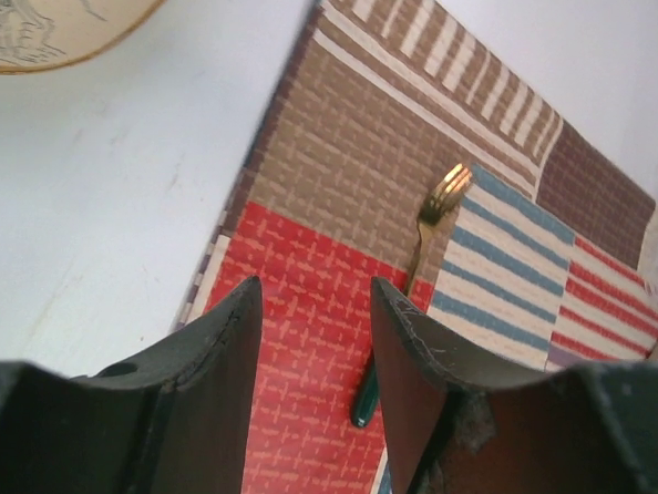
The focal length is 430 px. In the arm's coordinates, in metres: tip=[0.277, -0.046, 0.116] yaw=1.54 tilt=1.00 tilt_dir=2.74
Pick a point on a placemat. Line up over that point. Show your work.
Placemat: pixel (392, 96)
Spot straight below the gripper: (226, 273)
Offset right in the image ≈ 0.116 m
Offset up in the image ≈ 0.118 m
Image right, in the arm's axes = (cos(yaw), sin(yaw)) = (cos(1.54), sin(1.54)) = (0.031, 1.000)
Image up, in the arm's axes = (-sin(yaw), cos(yaw)) = (-1.000, 0.031)
Move = offset right × image right + offset up × image up = 0.116 × (0.031, 1.000) + 0.118 × (-1.000, 0.031) = (-0.114, 0.120) m
New position = tip + move = (0.277, -0.046) + (-0.114, 0.120) = (0.163, 0.074) m
Distance to move = √((-0.114)² + 0.120²) = 0.166 m
Lined up to begin with (within 0.02 m)? 0.166 ≥ 0.02, so no
